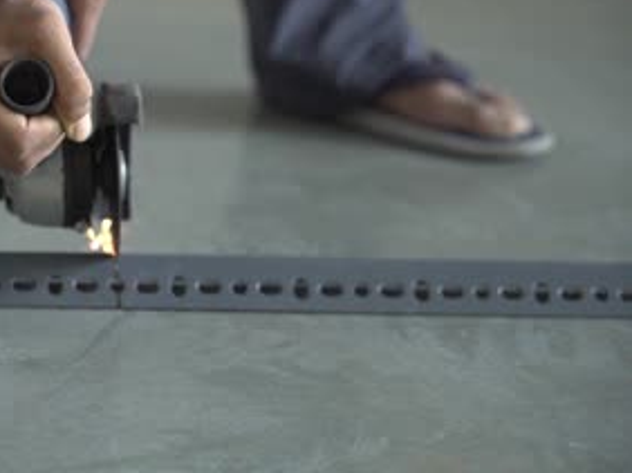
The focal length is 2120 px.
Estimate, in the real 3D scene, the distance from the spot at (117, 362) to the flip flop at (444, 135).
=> It comes to 0.46 meters.
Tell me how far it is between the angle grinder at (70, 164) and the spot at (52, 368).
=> Approximately 0.12 meters.
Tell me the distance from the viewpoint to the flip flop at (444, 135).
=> The camera is 1.57 meters from the flip flop at (444, 135).
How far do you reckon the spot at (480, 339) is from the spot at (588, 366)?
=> It's about 0.06 meters.
